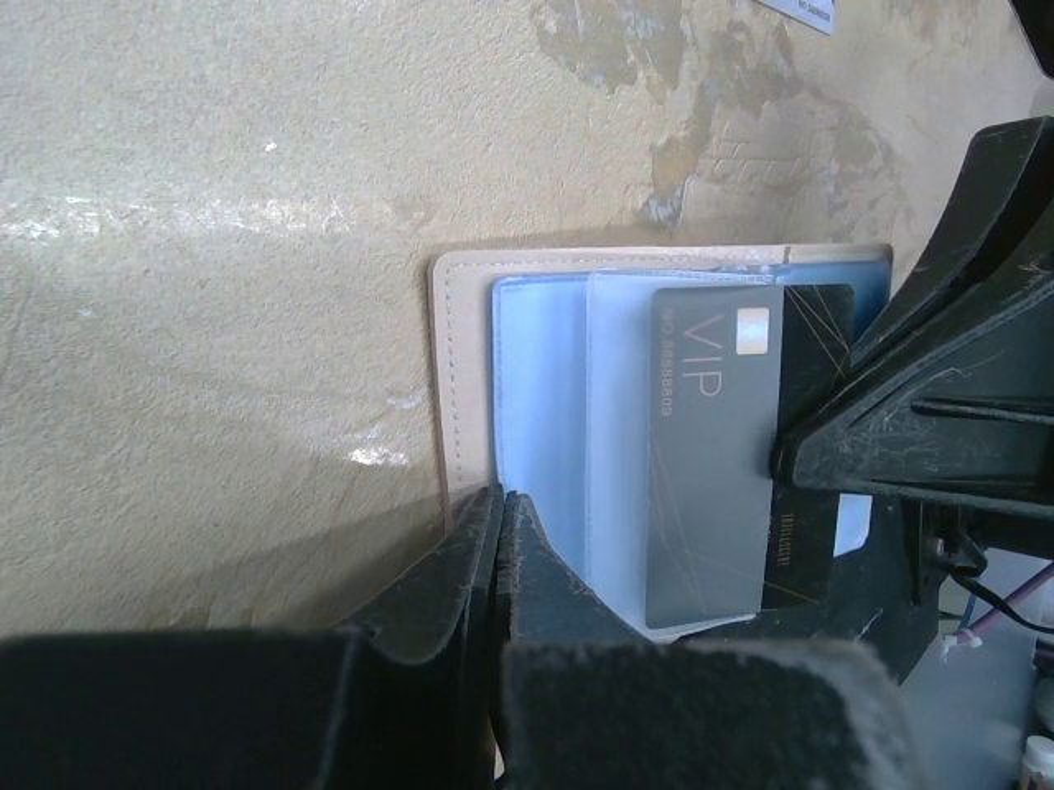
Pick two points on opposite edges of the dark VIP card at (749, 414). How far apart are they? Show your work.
Physical size ≈ 8.3 cm
Edge pixels: (745, 613), (753, 287)
Apparent size = sqrt((753 - 745)^2 + (613 - 287)^2) = 326 px
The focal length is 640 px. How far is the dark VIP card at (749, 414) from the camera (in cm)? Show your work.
Distance = focal length * physical size / apparent size = 640 * 8.3 / 326 = 16.3 cm
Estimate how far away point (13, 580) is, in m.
0.094
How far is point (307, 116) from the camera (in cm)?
11.6
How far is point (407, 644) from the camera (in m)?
0.068
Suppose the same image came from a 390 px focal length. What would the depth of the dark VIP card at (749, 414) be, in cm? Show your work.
Distance = focal length * physical size / apparent size = 390 * 8.3 / 326 = 9.9 cm
